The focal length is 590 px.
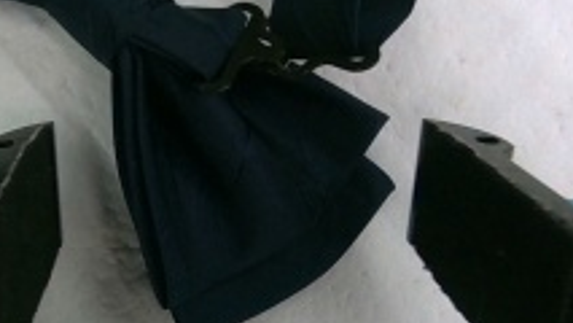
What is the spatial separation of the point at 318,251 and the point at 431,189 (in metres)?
0.028

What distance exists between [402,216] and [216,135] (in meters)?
0.045

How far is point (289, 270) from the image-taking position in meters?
0.112

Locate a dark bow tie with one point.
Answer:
(238, 170)

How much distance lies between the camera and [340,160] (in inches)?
4.35

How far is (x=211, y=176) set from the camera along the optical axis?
103 mm

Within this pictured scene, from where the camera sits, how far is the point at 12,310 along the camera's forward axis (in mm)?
68

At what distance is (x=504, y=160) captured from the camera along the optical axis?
86 millimetres

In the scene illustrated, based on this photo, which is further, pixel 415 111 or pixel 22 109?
pixel 415 111

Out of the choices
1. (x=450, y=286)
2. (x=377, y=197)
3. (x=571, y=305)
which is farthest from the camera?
(x=377, y=197)

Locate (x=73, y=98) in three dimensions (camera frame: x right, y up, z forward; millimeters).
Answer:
(-41, 12, 107)

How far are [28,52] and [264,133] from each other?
0.048 m

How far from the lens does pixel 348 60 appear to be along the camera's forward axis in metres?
0.102

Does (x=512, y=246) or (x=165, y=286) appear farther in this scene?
(x=165, y=286)

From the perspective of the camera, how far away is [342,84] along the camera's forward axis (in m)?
0.123

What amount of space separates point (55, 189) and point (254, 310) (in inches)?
1.69

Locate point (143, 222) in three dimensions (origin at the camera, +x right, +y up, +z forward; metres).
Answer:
(-0.025, -0.010, 0.099)

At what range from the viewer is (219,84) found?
97mm
